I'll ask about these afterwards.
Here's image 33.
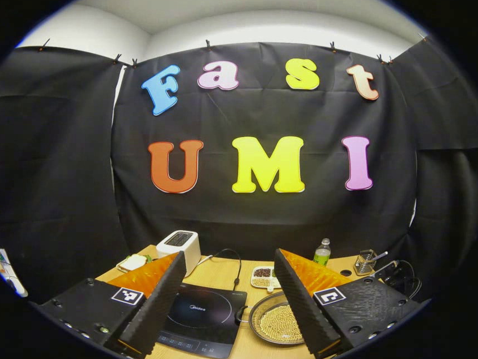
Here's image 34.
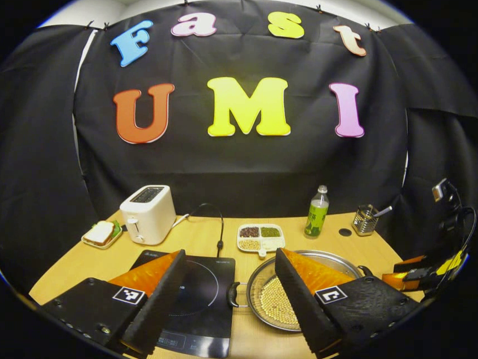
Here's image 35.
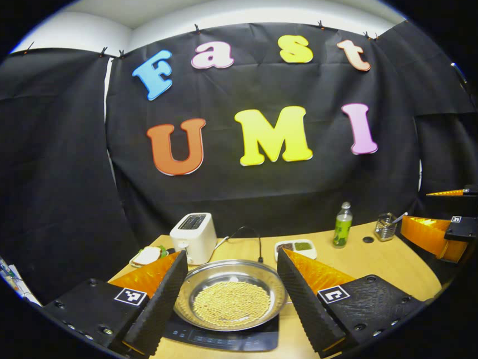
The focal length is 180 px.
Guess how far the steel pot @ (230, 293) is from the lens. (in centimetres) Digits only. 36.7
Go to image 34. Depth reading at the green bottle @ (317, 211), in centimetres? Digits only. 48.3
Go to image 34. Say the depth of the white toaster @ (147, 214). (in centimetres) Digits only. 46.5
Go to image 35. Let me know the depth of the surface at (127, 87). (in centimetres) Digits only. 75.8
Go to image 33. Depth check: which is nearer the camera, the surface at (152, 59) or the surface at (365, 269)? surface at (365, 269)
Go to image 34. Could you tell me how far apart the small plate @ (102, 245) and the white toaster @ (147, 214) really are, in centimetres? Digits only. 23.6
